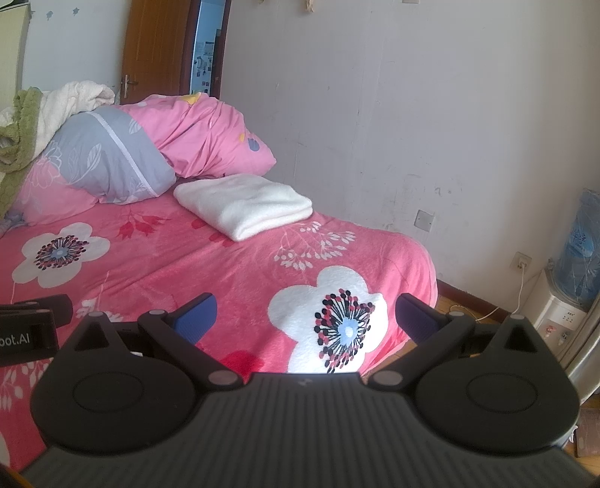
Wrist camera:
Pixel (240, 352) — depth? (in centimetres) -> 31.3 cm
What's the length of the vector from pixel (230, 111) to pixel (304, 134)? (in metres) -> 0.778 m
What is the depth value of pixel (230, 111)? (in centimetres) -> 82.3 cm
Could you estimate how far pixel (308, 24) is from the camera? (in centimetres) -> 126.7 cm
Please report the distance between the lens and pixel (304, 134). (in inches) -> 60.8 in
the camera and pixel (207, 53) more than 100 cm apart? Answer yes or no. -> Yes
